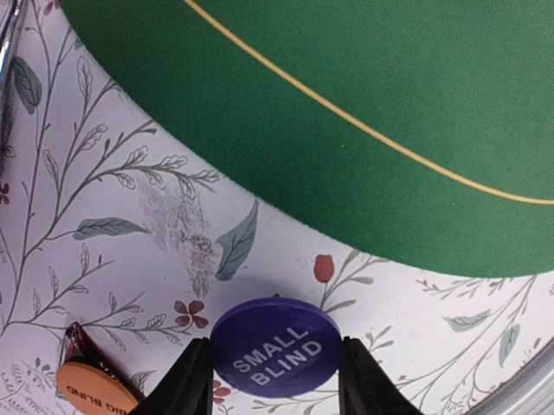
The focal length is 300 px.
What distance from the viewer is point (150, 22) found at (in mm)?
79

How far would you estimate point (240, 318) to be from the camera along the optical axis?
0.088m

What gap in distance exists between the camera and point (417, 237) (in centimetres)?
9.6

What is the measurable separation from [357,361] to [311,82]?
0.278 ft

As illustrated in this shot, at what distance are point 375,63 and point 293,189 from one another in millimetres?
48

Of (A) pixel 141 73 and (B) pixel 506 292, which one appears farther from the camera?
(B) pixel 506 292

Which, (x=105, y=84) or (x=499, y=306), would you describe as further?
(x=499, y=306)

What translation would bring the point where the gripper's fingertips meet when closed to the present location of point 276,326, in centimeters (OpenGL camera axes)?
(0.0, 1.3, 0.5)

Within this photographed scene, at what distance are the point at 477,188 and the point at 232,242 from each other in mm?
91

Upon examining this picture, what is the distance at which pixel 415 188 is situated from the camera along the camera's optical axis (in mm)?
92

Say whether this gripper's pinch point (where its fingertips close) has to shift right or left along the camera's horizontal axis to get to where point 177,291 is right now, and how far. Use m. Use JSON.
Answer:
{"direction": "left", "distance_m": 0.037}

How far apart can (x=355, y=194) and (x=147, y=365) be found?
0.117 metres

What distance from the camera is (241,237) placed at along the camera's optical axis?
0.098 metres

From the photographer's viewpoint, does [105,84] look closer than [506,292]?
Yes

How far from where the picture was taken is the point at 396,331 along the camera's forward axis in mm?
108

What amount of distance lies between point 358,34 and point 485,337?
14.7cm

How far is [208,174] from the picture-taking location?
0.093 meters

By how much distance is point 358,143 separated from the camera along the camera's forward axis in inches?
3.48

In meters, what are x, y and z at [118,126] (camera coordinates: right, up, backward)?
(-0.053, 0.026, -0.088)

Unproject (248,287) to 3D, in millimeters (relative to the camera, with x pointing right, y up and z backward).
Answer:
(-9, -30, -102)

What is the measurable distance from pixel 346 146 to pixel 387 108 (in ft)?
0.060

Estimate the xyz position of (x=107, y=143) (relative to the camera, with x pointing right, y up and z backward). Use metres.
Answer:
(-0.058, 0.021, -0.090)

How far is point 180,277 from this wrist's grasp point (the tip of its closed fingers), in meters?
0.043

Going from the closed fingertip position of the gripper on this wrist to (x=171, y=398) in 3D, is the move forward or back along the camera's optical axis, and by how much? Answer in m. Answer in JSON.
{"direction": "back", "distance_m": 0.035}

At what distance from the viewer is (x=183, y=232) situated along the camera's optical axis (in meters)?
0.097
